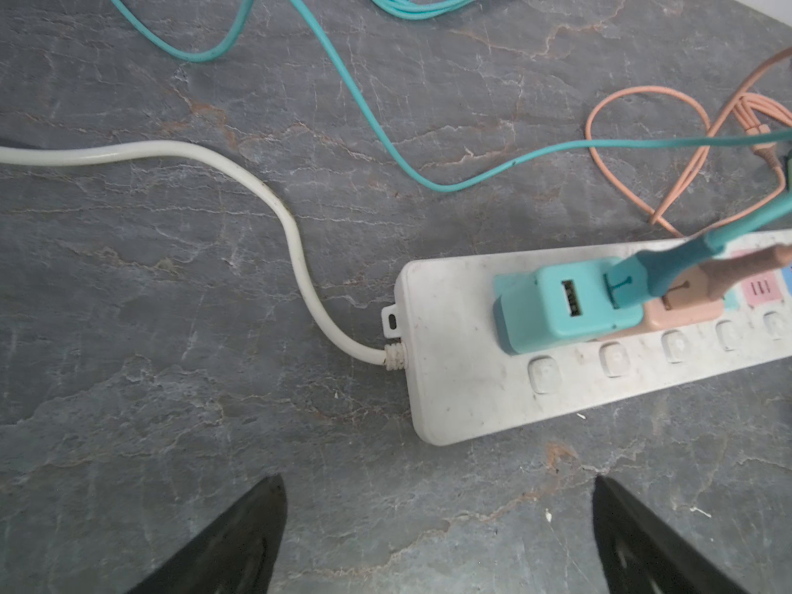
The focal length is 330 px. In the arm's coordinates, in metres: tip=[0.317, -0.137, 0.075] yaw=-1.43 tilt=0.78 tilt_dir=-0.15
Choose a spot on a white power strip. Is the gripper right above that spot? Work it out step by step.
White power strip: pixel (480, 390)
Going straight down, the gripper lands at: (399, 450)
Gap right in the image ≈ 0.031 m
Gap up in the image ≈ 0.026 m
Image right, in the arm's axes = (cos(yaw), sin(yaw)) = (cos(-1.43), sin(-1.43)) = (0.140, -0.990)
Image up, in the arm's axes = (-sin(yaw), cos(yaw)) = (0.990, 0.140)
Move = gap right × image right + gap up × image up = 0.031 × (0.140, -0.990) + 0.026 × (0.990, 0.140) = (0.030, -0.027) m
New position = tip + move = (0.317, -0.137) + (0.030, -0.027) = (0.347, -0.164) m
Length of the move = √(0.030² + (-0.027)²) = 0.040 m
Lined up (within 0.02 m)? 0.040 ≥ 0.02, so no
